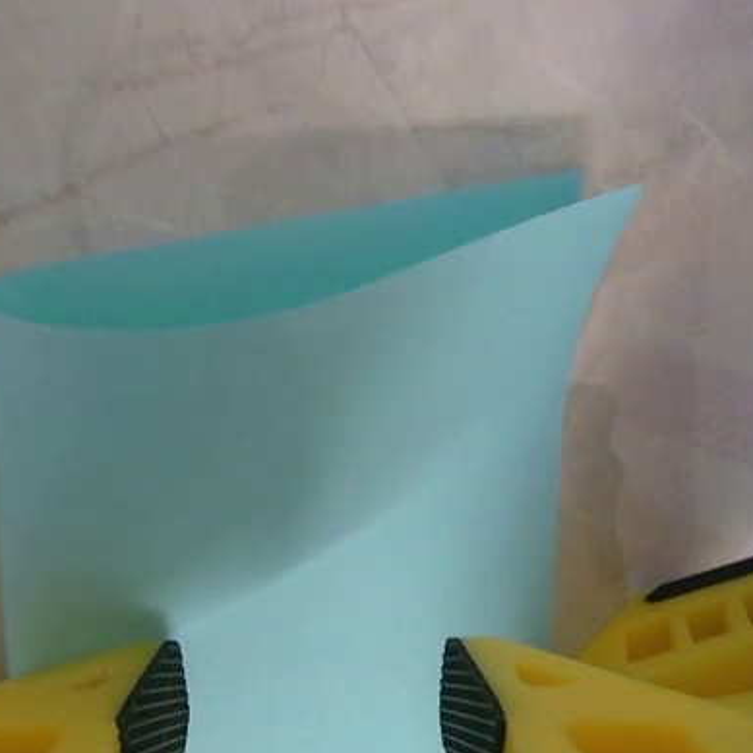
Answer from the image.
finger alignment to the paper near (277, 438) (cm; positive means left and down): (+0.4, -2.6)
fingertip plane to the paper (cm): 1.3
